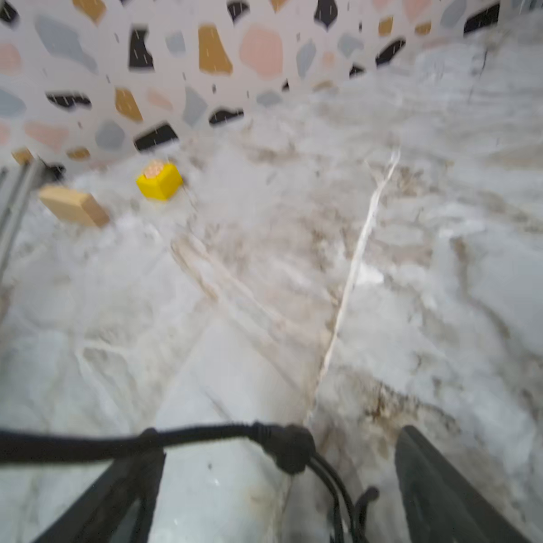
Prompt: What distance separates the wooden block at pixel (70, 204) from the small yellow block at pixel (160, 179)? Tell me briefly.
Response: Looks like 0.080m.

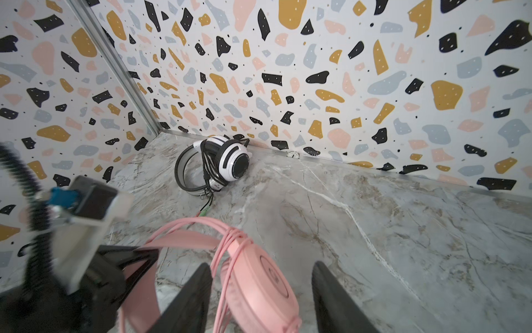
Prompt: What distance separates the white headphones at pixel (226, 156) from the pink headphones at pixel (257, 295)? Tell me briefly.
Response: Looks like 0.314m.

